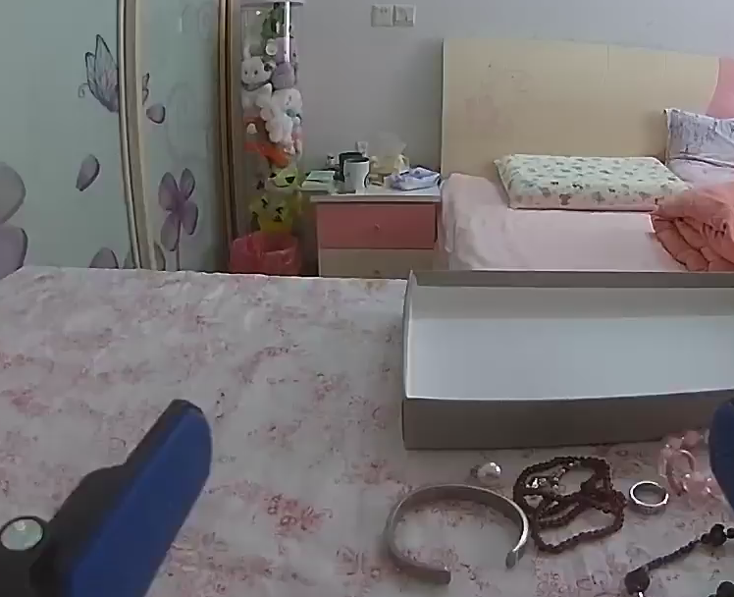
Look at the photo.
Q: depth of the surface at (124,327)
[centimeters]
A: about 49.2 cm
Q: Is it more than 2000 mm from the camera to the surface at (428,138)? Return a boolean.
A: true
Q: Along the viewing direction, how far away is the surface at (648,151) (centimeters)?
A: about 220.9 cm
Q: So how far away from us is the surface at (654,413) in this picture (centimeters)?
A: about 31.5 cm
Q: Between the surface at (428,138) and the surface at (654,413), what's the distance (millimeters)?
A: about 2167 mm
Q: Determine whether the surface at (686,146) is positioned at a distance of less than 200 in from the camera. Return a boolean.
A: true
